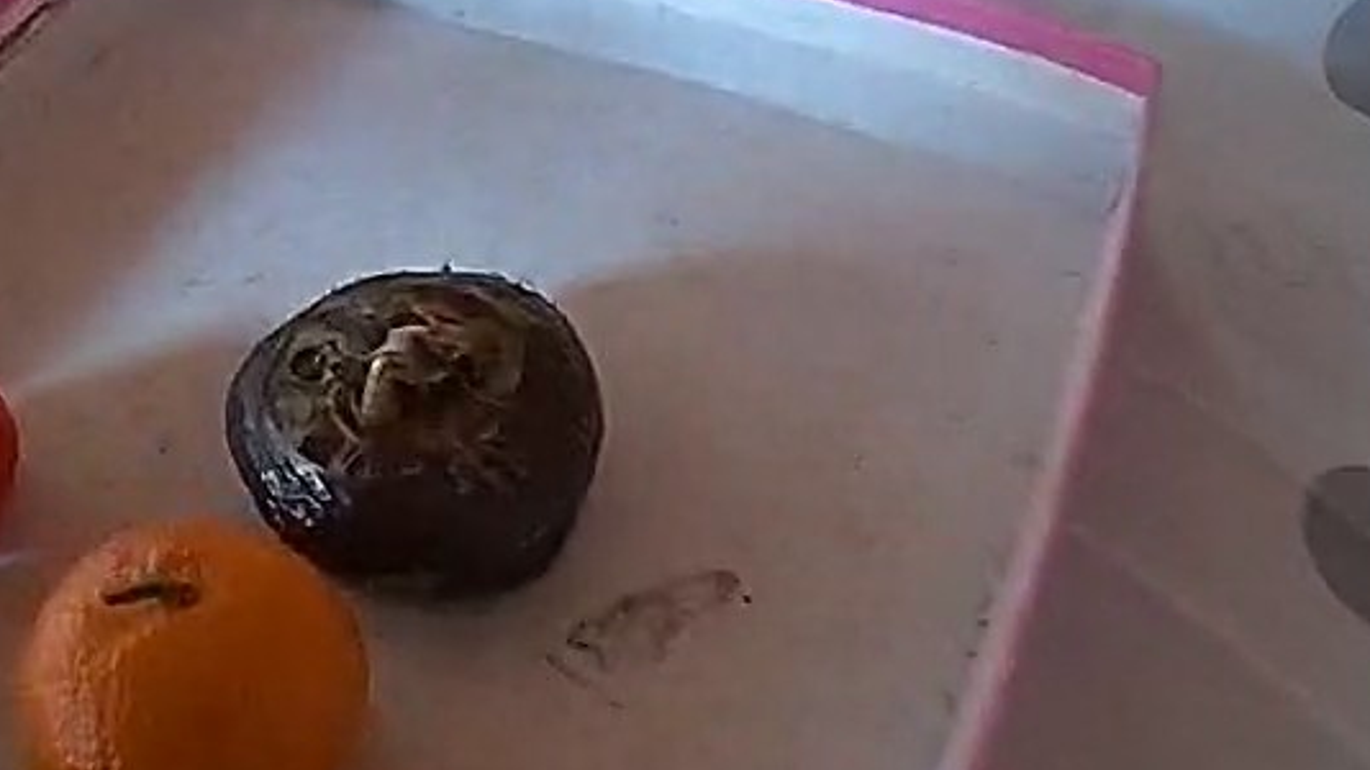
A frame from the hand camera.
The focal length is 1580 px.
<question>If someone looks at a mirrored copy of this photo, which side, left or right, should they search for the dark round fruit near (411, 427)?
1. right
2. left</question>
<answer>1</answer>
<question>To look directly at the dark round fruit near (411, 427), should a person sharing the camera's viewpoint turn left or right?
1. right
2. left</question>
<answer>2</answer>
